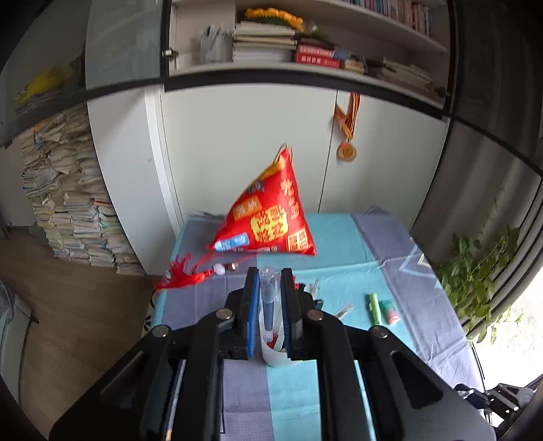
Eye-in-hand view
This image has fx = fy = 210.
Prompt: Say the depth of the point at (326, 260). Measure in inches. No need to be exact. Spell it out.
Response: sixteen inches

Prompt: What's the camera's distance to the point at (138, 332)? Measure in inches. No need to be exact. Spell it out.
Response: twenty-seven inches

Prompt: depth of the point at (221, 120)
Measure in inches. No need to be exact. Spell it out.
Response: twenty-one inches

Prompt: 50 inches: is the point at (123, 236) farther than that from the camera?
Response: no

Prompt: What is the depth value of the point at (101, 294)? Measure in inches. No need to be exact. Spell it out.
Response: thirty-one inches

